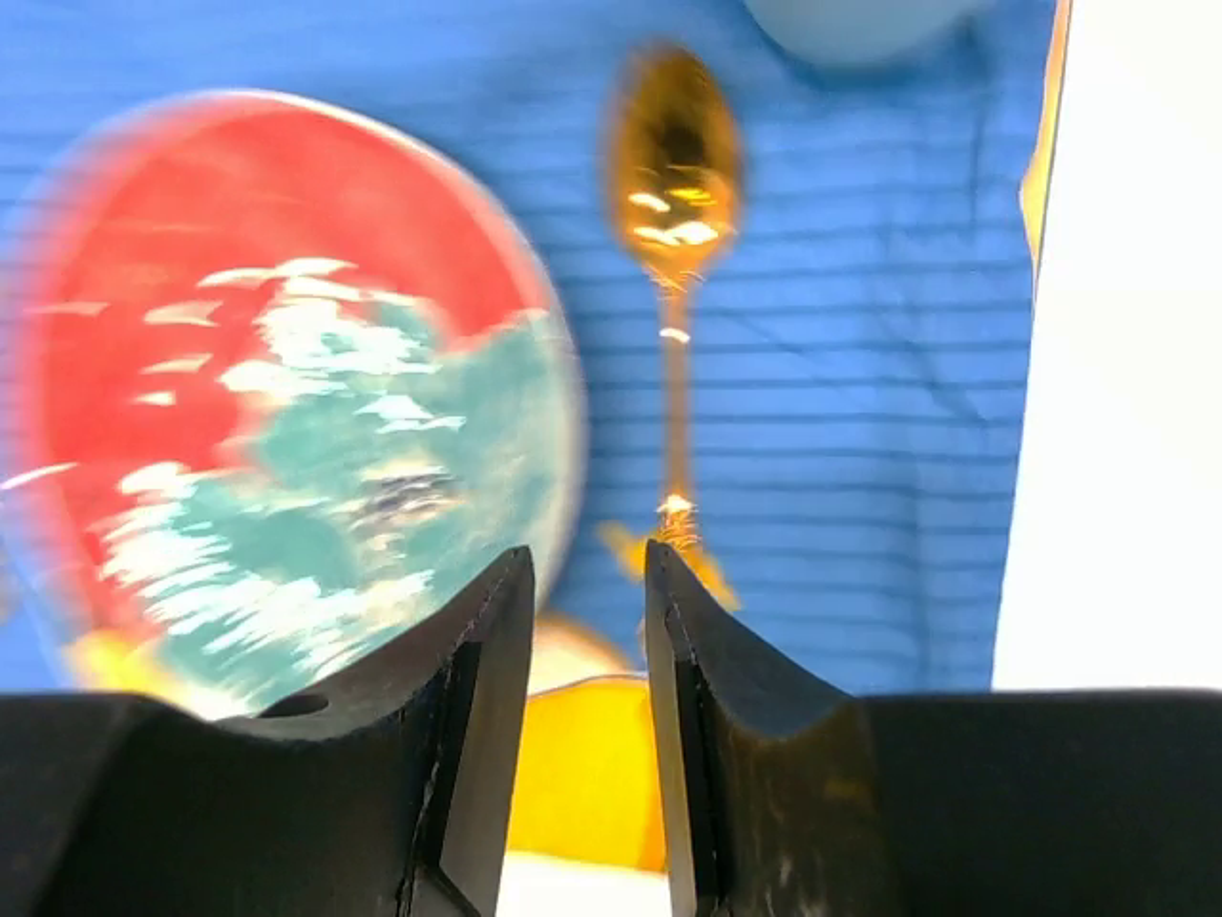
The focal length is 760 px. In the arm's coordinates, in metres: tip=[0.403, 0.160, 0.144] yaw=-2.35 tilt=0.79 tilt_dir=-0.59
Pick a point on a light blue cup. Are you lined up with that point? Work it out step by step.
Light blue cup: pixel (825, 33)
Going straight down, the gripper lands at: (662, 486)
Offset right in the image ≈ 0.052 m
Offset up in the image ≈ 0.138 m
Image right, in the arm's axes = (cos(yaw), sin(yaw)) = (cos(-2.35), sin(-2.35)) = (-0.703, -0.711)
Image up, in the arm's axes = (-sin(yaw), cos(yaw)) = (0.711, -0.703)
Move = offset right * image right + offset up * image up = 0.052 * (-0.703, -0.711) + 0.138 * (0.711, -0.703) = (0.062, -0.134) m
Target = tip + move = (0.403, 0.160) + (0.062, -0.134) = (0.465, 0.026) m
Distance to move = sqrt(0.062^2 + (-0.134)^2) = 0.148 m
Lined up (within 0.02 m)? 0.148 >= 0.02, so no
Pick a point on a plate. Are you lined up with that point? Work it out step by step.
Plate: pixel (298, 402)
Going straight down, the gripper lands at: (662, 486)
Offset right in the image ≈ -0.132 m
Offset up in the image ≈ 0.030 m
Image right, in the arm's axes = (cos(yaw), sin(yaw)) = (cos(-2.35), sin(-2.35)) = (-0.703, -0.711)
Image up, in the arm's axes = (-sin(yaw), cos(yaw)) = (0.711, -0.703)
Move = offset right * image right + offset up * image up = -0.132 * (-0.703, -0.711) + 0.030 * (0.711, -0.703) = (0.114, 0.073) m
Target = tip + move = (0.403, 0.160) + (0.114, 0.073) = (0.517, 0.233) m
Distance to move = sqrt(0.114^2 + 0.073^2) = 0.135 m
Lined up (within 0.02 m)? 0.135 >= 0.02, so no
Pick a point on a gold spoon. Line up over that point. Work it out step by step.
Gold spoon: pixel (676, 151)
Going straight down, the gripper lands at: (662, 486)
Offset right in the image ≈ 0.008 m
Offset up in the image ≈ 0.106 m
Image right, in the arm's axes = (cos(yaw), sin(yaw)) = (cos(-2.35), sin(-2.35)) = (-0.703, -0.711)
Image up, in the arm's axes = (-sin(yaw), cos(yaw)) = (0.711, -0.703)
Move = offset right * image right + offset up * image up = 0.008 * (-0.703, -0.711) + 0.106 * (0.711, -0.703) = (0.070, -0.080) m
Target = tip + move = (0.403, 0.160) + (0.070, -0.080) = (0.473, 0.080) m
Distance to move = sqrt(0.070^2 + (-0.080)^2) = 0.106 m
Lined up to begin with (within 0.02 m)? 0.106 >= 0.02, so no
